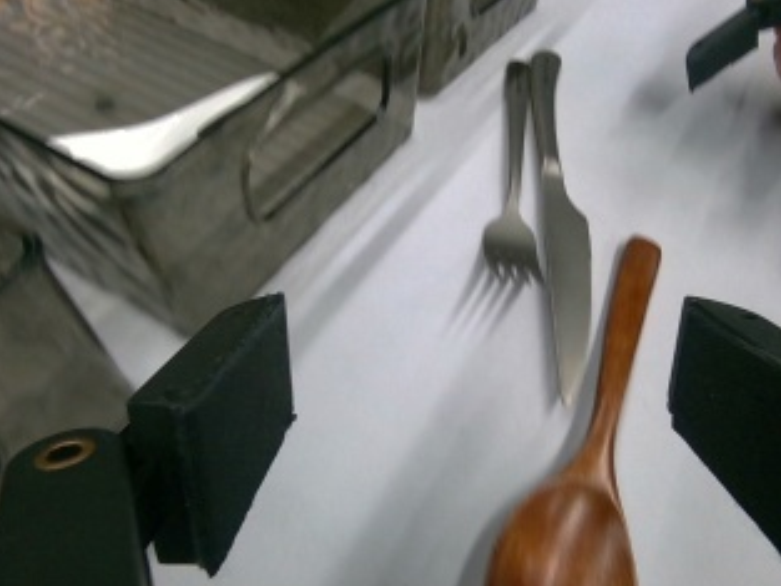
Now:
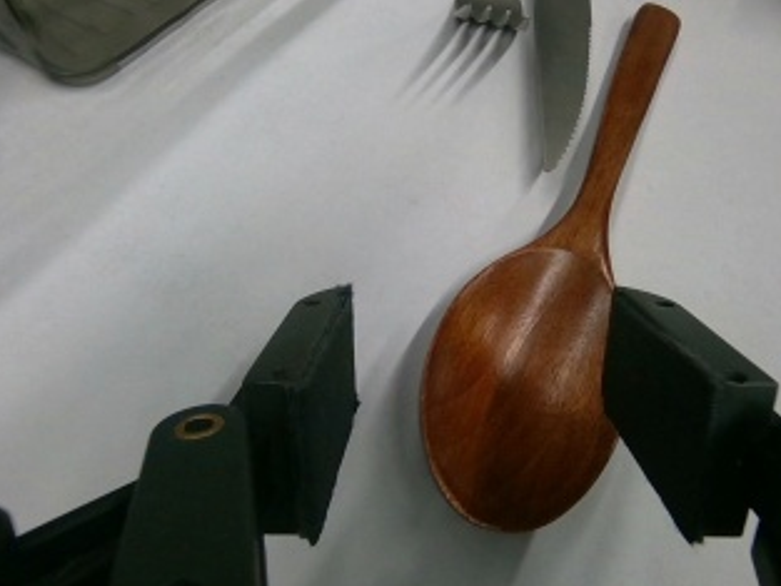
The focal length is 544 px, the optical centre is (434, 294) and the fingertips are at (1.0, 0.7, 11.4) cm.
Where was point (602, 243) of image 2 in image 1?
[610, 471]
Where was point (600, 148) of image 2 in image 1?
[603, 381]
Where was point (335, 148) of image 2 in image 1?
[398, 383]
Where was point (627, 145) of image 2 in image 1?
[624, 378]
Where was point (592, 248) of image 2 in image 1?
[602, 477]
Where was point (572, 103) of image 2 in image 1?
[580, 336]
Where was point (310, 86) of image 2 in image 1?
[375, 327]
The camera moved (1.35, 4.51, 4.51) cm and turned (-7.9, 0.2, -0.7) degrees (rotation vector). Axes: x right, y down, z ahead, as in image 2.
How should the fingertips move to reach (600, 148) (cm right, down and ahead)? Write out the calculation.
In image 1: (603, 381)
Lens distortion: small
With the camera's turn undone = (603, 381) rotated by (7.9, -0.2, 0.7) degrees = (598, 307)
Shift in y = 307 − 148 = 159 px
Pixels from centre = 307 − 294 = 13 px
Depth = (focal length × move down − pixels from centre × move ahead) / shift = (544 × 4.51 − 13 × 4.51) / 159 = (2453.44 − 58.63) / 159 = 2394.81 / 159 = 15.1 cm
Right of the camera = (x − centre x) × depth / focal length = (600 − 434) × 15.1 / 544 = 4.6 cm
Down from the camera = (y − centre y) × depth / focal length = (148 − 294) × 15.1 / 544 = -4.1 cm
From the fingertips = (right, down, depth) − fingertips = (4.6, -4.1, 15.1) − (1.0, 0.7, 11.4) = (3.6, -4.8, 3.7) cm
Between the fingers? no
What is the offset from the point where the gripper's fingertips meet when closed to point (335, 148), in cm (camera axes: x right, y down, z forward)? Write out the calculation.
In image 1: (398, 383)
Lens distortion: small
With the camera's turn undone = (398, 383) rotated by (7.9, -0.2, 0.7) degrees = (396, 307)
Shift in y = 307 − 148 = 159 px
Pixels from centre = 307 − 294 = 13 px
Depth = (focal length × move down − pixels from centre × move ahead) / shift = (544 × 4.51 − 13 × 4.51) / 159 = (2453.44 − 58.63) / 159 = 2394.81 / 159 = 15.1 cm
Right of the camera = (x − centre x) × depth / focal length = (335 − 434) × 15.1 / 544 = -2.7 cm
Down from the camera = (y − centre y) × depth / focal length = (148 − 294) × 15.1 / 544 = -4.1 cm
From the fingertips = (right, down, depth) − fingertips = (-2.7, -4.1, 15.1) − (1.0, 0.7, 11.4) = (-3.7, -4.8, 3.7) cm
Between the fingers? no
